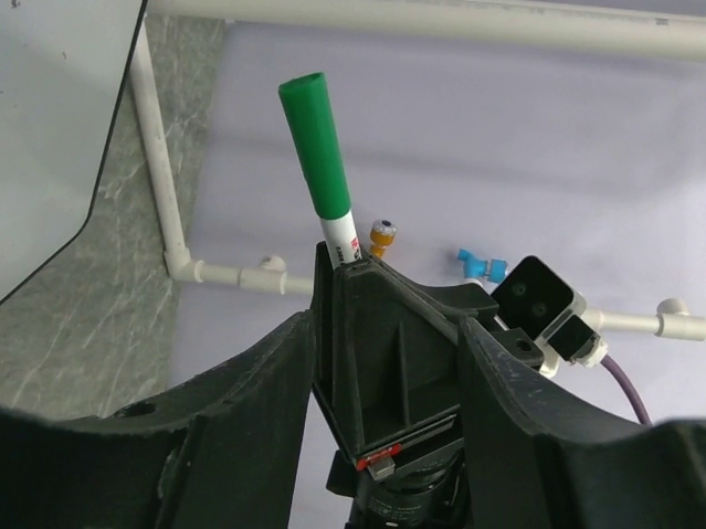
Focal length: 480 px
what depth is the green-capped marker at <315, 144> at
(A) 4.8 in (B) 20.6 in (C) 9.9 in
A
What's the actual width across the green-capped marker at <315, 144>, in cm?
1.0 cm.
